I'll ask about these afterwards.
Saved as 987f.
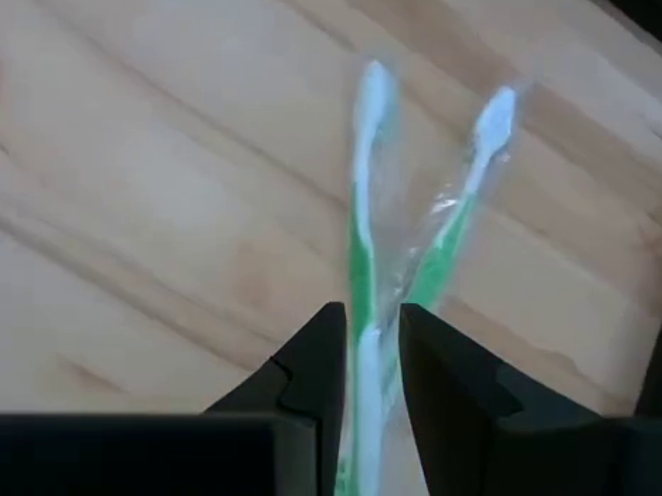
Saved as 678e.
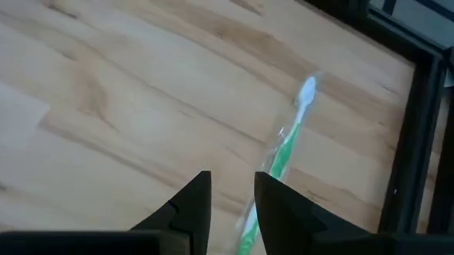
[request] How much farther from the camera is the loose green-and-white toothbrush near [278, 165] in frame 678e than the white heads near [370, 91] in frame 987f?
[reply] 4.0 cm.
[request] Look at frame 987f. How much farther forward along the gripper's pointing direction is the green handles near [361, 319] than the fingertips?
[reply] 5.8 cm.
